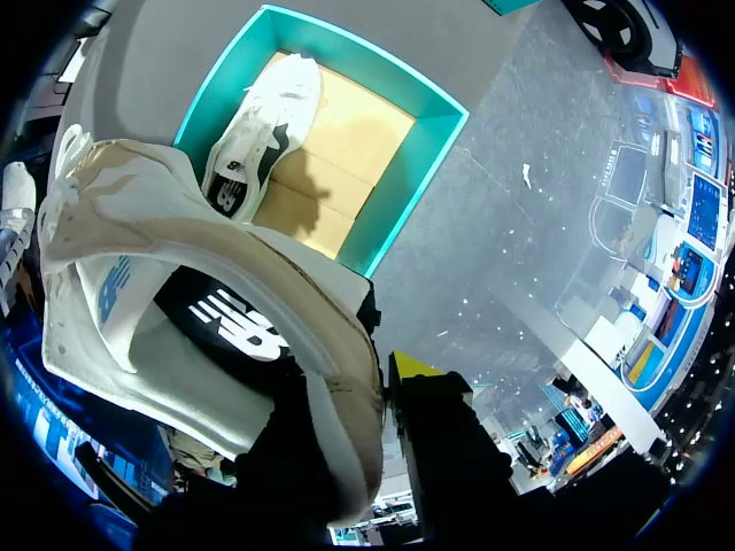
Which of the shoebox @ (404, 172) and the spot at pixel (214, 158) is the camera farther from?
A: the spot at pixel (214, 158) B: the shoebox @ (404, 172)
B
Looking at this photo, is the spot at pixel (479, 272) farther from the camera than the spot at pixel (427, 83)?
A: Yes B: No
A
Roughly how far is the shoebox @ (404, 172) from the spot at pixel (504, 254) in the actual scene?
A: 64.5 inches B: 128.2 inches
A
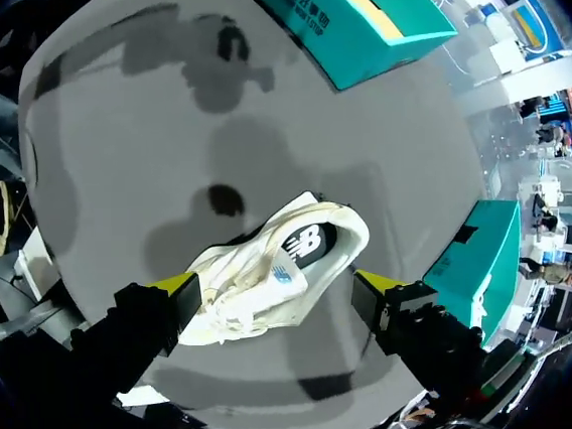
Looking at this photo, is the spot at pixel (220, 41) farther from the camera than the spot at pixel (385, 257)?
A: Yes B: No
B
Roughly how far is the spot at pixel (269, 173) from the spot at pixel (130, 136) in the actual scene?
A: 8.6 inches B: 37.1 inches C: 17.9 inches
A
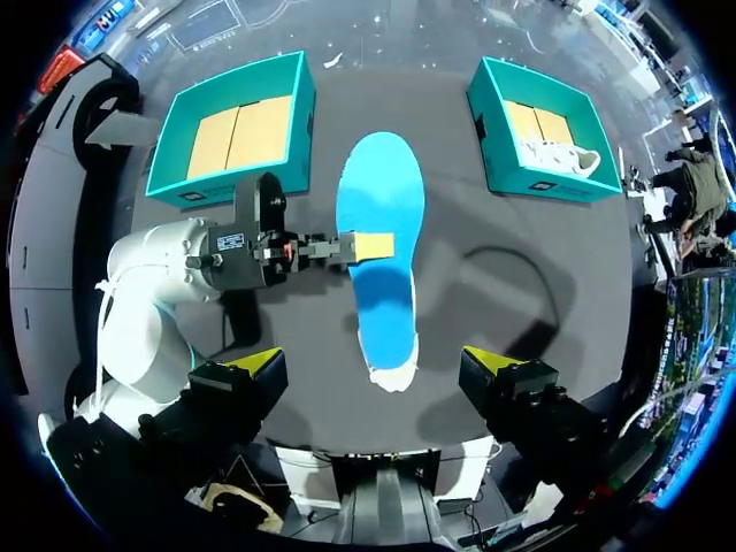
Looking at this photo, is the insole @ (382, 230) farther from the camera than the spot at pixel (320, 68)?
A: No B: Yes
A
Roughly how far is the insole @ (382, 230) from the spot at pixel (320, 68) in the actual scene?
A: 11.6 inches B: 23.5 inches
B
